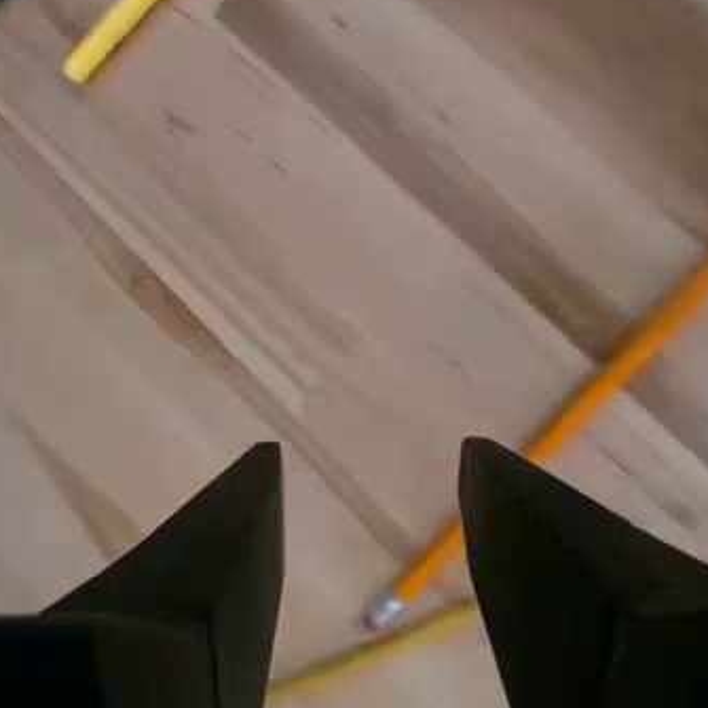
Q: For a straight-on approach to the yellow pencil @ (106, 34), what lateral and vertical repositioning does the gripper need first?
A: 82mm to the left, 75mm up
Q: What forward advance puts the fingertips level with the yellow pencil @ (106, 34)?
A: 171mm
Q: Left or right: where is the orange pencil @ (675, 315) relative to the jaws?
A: Right
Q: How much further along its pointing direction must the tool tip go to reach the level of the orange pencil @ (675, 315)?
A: 85mm
